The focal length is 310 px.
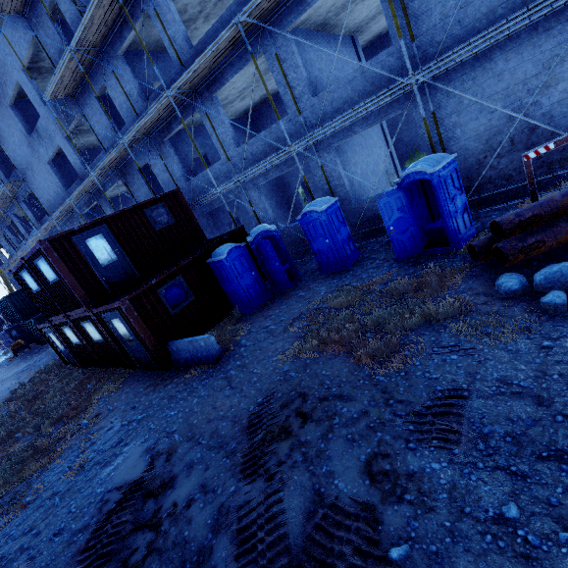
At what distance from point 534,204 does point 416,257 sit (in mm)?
3101

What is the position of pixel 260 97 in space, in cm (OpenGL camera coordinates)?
(-144, 1116, -1898)

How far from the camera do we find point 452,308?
5.94m

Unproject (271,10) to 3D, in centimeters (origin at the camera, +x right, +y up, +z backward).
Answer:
(-43, 879, -1024)

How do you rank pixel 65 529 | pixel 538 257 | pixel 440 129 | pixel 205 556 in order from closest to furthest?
pixel 205 556 < pixel 65 529 < pixel 538 257 < pixel 440 129

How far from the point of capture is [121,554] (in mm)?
4527

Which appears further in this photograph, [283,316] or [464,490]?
[283,316]

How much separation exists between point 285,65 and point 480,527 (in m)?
13.1

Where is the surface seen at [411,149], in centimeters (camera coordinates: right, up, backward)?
(843, 891, -2125)

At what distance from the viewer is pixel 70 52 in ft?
44.3

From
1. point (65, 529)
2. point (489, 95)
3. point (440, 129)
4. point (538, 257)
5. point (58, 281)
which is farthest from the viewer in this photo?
point (58, 281)

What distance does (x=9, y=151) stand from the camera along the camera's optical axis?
78.4 feet

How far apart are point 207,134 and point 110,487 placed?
18.0 m

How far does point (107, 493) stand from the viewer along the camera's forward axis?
18.8 ft

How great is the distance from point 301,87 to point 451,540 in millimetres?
12598

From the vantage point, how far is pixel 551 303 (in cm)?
492

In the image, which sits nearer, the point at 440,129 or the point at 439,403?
the point at 439,403

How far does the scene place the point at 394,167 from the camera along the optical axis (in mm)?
18450

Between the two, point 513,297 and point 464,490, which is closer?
point 464,490

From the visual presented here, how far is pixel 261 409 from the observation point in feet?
19.5

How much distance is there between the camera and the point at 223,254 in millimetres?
10583

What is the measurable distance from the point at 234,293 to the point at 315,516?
8107 millimetres

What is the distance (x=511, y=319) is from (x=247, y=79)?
15.1 metres
